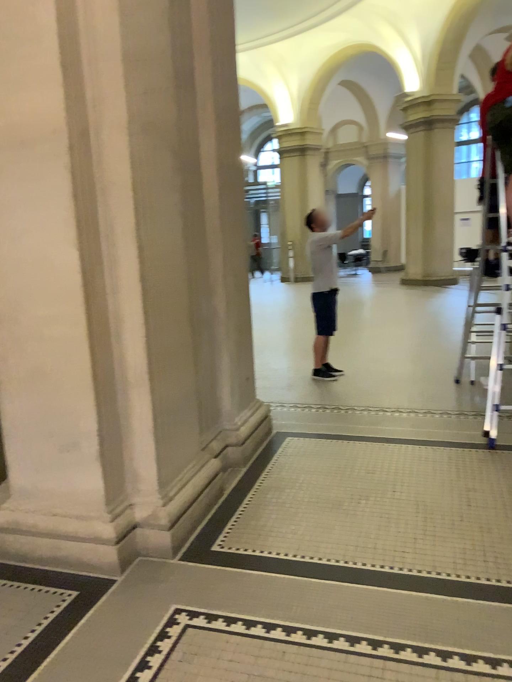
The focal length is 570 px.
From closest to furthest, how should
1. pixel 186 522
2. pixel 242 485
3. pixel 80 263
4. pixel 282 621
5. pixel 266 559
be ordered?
pixel 282 621, pixel 80 263, pixel 266 559, pixel 186 522, pixel 242 485

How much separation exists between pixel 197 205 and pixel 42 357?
1.36 m

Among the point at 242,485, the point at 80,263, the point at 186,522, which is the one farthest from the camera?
the point at 242,485

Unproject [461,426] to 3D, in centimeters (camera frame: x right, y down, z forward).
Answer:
(152, 65, 422)

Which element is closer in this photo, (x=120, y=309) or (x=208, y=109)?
(x=120, y=309)

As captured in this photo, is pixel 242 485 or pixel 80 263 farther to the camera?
pixel 242 485

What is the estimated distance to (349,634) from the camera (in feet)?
6.97

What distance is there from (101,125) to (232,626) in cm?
217

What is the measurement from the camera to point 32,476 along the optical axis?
2727mm

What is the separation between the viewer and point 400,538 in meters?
2.75

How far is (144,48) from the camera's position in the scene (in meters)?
2.55

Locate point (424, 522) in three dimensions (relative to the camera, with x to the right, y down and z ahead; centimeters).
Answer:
(85, 93, 289)

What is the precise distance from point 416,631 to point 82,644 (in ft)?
4.11

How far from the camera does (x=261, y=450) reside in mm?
4000

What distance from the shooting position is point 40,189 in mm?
2436

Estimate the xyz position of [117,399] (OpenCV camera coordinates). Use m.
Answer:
(-0.66, 0.29, 2.67)

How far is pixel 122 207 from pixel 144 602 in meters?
1.71

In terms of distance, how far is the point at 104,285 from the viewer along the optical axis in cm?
261

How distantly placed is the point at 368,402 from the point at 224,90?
8.90 feet

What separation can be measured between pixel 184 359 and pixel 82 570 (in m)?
1.13

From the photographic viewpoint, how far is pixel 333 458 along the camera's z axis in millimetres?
3770

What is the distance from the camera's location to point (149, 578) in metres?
2.54
